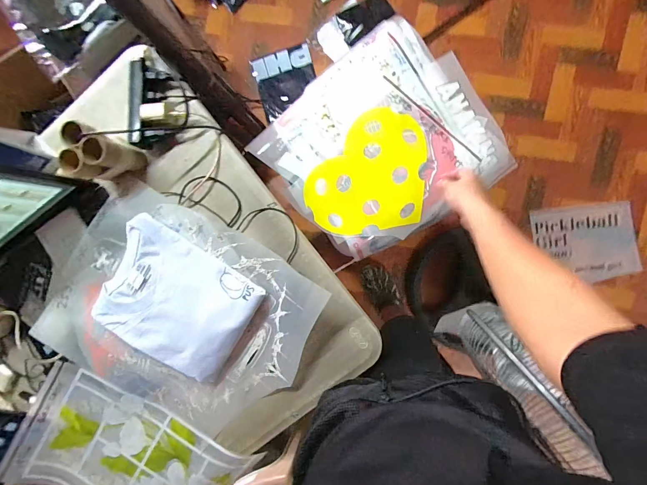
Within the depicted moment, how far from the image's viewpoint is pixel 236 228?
592 millimetres

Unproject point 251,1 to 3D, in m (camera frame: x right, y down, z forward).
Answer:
(-0.300, -1.005, 1.365)

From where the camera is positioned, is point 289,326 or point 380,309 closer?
point 289,326

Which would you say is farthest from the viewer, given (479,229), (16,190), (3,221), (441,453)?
(3,221)

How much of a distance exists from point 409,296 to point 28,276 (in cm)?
119.9

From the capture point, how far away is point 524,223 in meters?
1.33

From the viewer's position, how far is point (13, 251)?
654 mm

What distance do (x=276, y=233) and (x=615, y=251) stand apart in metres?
1.41

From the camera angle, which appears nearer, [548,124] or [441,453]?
[441,453]

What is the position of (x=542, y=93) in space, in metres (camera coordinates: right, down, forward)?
(0.877, -0.597, 1.307)

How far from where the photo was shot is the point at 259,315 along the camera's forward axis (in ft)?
1.91

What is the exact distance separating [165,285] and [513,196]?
4.310 feet

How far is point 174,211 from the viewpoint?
0.59 meters

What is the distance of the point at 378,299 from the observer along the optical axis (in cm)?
131.0

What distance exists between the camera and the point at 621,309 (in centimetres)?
129.0

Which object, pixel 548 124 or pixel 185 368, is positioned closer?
pixel 185 368

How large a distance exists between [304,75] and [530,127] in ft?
3.05

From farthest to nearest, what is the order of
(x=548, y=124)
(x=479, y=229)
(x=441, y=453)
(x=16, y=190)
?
(x=548, y=124) > (x=16, y=190) > (x=479, y=229) > (x=441, y=453)

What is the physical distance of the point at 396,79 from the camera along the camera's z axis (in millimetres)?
668

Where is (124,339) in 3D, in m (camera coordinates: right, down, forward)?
(-0.365, 0.178, 0.598)

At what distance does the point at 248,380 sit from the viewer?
615 millimetres

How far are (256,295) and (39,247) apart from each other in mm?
469

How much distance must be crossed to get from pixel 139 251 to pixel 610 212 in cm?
160.5
